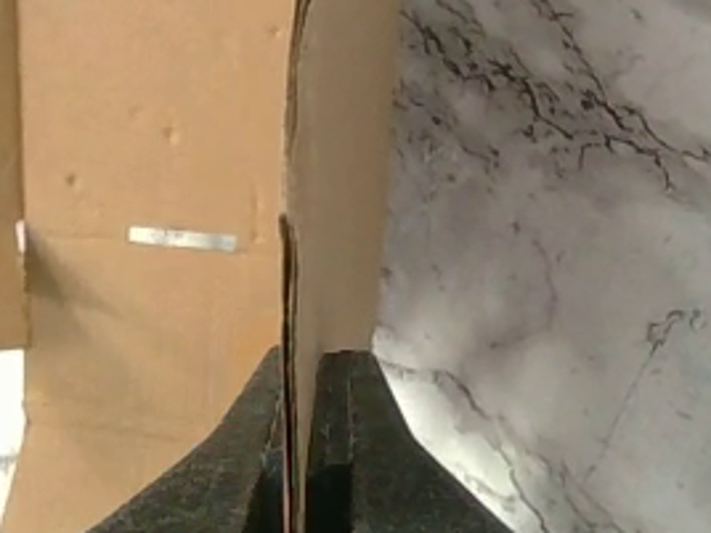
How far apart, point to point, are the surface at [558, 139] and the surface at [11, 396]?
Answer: 9.6 inches
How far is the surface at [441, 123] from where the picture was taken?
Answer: 10.9 inches
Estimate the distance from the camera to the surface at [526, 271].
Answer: 10.0 inches
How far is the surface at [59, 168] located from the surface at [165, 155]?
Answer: 0.8 inches
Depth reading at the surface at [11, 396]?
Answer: 15.6 inches
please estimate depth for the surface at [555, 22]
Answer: 10.1 inches
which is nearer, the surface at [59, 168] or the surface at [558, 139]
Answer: the surface at [59, 168]
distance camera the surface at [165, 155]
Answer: 7.0 inches
